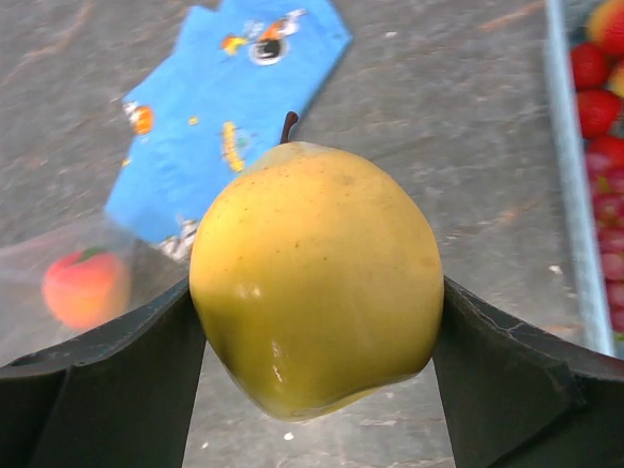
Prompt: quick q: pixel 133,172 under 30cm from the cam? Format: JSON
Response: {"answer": false}

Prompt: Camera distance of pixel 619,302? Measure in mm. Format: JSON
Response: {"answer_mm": 284}

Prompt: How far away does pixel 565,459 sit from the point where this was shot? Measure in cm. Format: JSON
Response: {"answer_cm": 6.5}

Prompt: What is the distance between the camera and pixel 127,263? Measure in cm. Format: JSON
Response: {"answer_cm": 48.6}

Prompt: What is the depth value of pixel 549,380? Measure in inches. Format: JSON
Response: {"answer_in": 2.6}

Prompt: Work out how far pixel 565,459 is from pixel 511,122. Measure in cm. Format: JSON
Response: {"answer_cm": 33.9}

